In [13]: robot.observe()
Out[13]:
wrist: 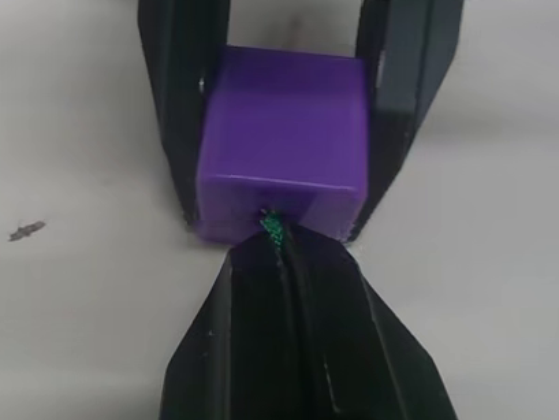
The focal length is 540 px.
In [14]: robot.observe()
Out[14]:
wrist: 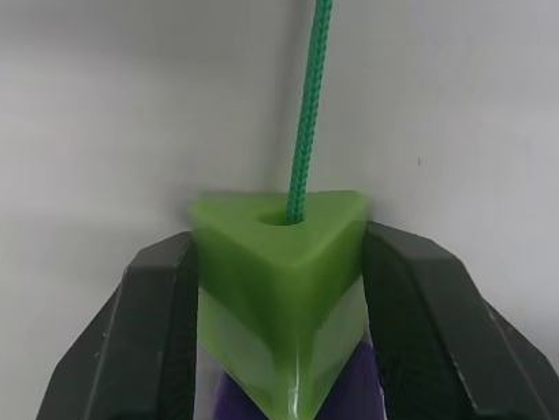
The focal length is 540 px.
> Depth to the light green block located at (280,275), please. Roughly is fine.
Approx. 3 inches.
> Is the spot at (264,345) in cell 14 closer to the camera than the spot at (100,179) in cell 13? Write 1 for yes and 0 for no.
1
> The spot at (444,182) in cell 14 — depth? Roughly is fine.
Approx. 4 inches.
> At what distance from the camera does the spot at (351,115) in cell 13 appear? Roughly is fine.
Approx. 4 inches.
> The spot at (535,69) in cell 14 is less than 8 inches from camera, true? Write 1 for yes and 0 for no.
1
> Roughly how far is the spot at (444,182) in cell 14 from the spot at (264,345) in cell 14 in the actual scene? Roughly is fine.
Approx. 2 inches.
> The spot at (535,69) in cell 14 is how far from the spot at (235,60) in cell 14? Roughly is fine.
Approx. 2 inches.
